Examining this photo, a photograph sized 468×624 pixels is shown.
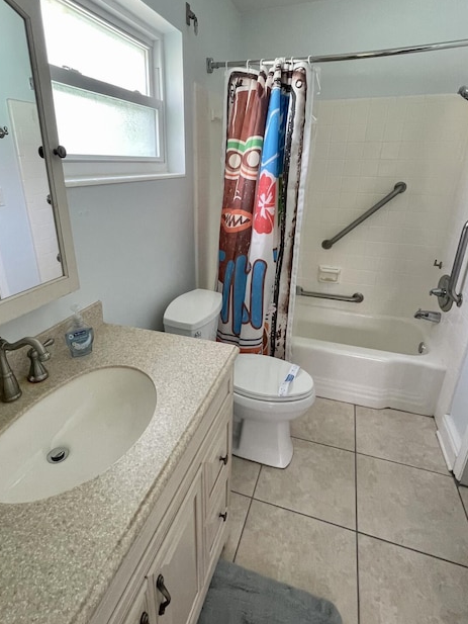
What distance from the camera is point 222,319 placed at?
196 cm

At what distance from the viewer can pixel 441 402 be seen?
1.99 m

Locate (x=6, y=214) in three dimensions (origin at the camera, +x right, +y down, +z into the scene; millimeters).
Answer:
(-575, -246, 810)

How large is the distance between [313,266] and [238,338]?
105 centimetres

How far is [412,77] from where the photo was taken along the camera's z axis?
2.08m

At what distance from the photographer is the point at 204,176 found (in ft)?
6.25

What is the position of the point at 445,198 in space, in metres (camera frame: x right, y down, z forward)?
(1.35, -0.74, 2.26)

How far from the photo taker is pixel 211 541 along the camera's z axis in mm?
1158

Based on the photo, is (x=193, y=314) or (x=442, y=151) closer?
(x=193, y=314)

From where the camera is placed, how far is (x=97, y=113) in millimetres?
1238

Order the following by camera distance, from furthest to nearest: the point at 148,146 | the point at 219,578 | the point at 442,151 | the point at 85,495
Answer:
the point at 442,151, the point at 148,146, the point at 219,578, the point at 85,495

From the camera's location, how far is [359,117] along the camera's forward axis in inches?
87.7

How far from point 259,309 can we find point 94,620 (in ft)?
4.94

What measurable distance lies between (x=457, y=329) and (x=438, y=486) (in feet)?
2.55

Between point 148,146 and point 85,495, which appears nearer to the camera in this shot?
point 85,495

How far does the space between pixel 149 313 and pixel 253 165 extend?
2.98 feet

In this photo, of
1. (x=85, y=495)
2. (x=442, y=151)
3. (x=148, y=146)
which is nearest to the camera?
(x=85, y=495)

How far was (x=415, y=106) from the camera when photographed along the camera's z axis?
2.13m

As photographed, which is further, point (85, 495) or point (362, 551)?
point (362, 551)

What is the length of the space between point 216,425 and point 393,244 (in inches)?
78.3

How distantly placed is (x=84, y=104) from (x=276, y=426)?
159 cm

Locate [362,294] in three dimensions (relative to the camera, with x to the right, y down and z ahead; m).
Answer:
(0.94, -0.14, 2.61)

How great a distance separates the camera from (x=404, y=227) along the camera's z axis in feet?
7.82
